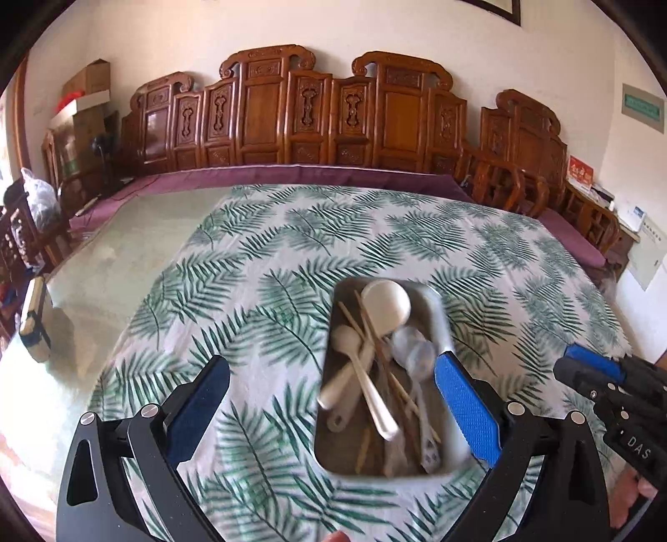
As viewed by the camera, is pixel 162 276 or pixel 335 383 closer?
pixel 335 383

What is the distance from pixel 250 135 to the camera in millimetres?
1109

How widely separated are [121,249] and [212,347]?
14.91 inches

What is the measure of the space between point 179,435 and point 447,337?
235mm

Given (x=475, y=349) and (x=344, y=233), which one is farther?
(x=344, y=233)

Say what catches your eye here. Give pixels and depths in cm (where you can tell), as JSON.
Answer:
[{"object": "metal tray", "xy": [438, 316], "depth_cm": 26.5}, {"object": "clear plastic spoon", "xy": [412, 350]}, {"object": "leaf-print tablecloth", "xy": [249, 259], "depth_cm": 39.0}]

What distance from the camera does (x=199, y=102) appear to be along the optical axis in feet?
3.300

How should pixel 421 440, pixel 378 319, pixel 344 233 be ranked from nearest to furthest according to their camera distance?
pixel 421 440, pixel 378 319, pixel 344 233

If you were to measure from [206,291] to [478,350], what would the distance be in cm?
37.2

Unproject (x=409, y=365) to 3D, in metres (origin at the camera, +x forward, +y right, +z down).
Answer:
(0.247, 0.079, 0.084)

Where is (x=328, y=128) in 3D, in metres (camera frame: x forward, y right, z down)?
(1.084, -0.024, -0.754)

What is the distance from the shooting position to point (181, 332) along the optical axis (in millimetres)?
276

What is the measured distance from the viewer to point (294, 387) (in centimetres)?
24.0

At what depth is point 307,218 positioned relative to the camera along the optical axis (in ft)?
1.629

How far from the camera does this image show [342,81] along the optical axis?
968mm

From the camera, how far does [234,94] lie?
3.267 feet

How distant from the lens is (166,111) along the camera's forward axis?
1011 mm

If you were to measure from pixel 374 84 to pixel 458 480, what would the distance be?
140.7 cm
